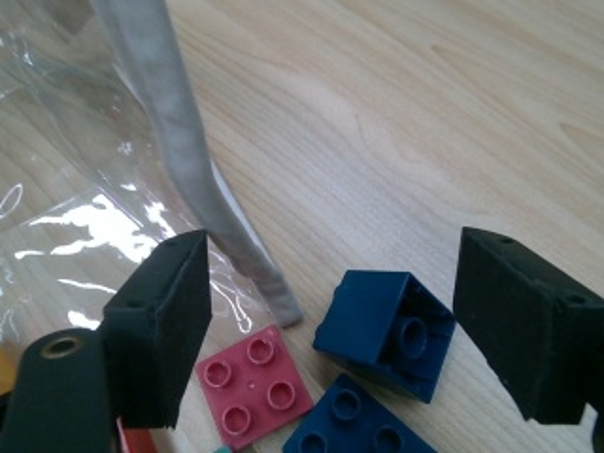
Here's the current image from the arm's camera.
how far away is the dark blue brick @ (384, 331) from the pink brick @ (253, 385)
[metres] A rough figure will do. 0.05
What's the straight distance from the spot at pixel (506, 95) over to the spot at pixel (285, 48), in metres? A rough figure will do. 0.12
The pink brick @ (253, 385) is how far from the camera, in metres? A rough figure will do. 0.14
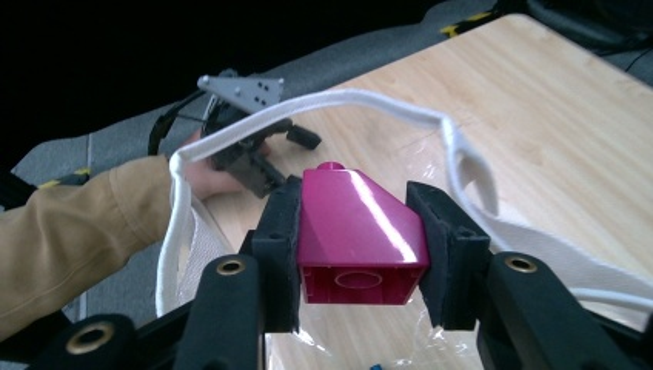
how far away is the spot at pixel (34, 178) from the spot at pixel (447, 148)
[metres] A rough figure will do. 1.77
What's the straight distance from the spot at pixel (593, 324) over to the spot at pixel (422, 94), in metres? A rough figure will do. 0.44
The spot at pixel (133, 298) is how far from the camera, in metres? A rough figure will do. 1.06
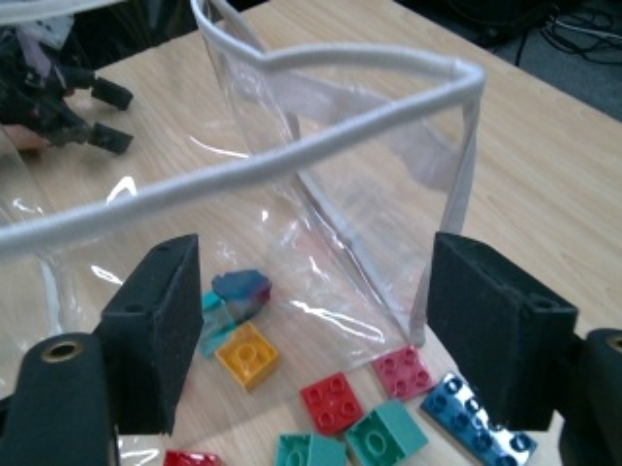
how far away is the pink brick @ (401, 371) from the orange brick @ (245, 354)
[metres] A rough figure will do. 0.11
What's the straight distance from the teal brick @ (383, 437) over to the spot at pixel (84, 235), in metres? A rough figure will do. 0.21
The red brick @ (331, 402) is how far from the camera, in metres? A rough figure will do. 0.27
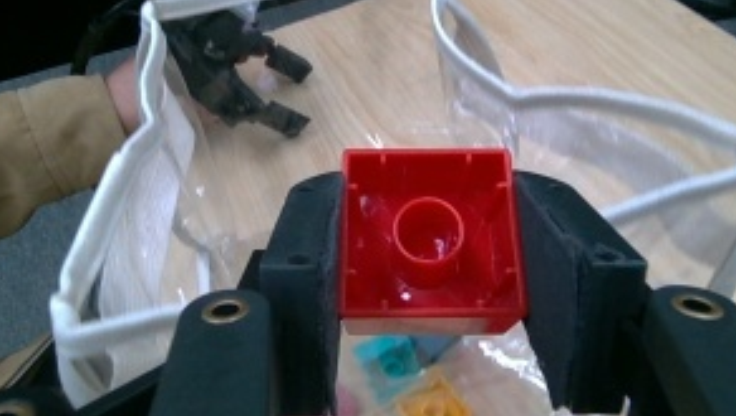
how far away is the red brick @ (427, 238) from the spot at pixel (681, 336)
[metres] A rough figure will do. 0.05
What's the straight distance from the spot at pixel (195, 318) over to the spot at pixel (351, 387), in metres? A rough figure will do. 0.29
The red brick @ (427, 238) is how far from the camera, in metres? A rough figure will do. 0.11
